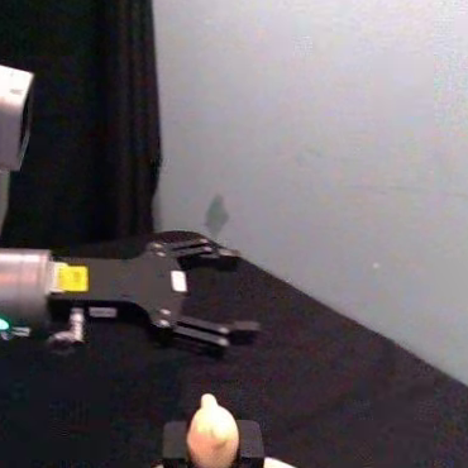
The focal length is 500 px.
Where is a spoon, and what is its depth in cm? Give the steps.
Position in the image: (210, 442)
Edges: (191, 464), (232, 464)
Apparent span = 232 - 191 = 41 px
Real span ~ 1.2 cm
Distance = focal length * real span / apparent span = 500 * 1.2 / 41 = 14.6 cm
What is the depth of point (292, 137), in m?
0.639
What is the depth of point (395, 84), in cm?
49.5
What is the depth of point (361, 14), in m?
0.516
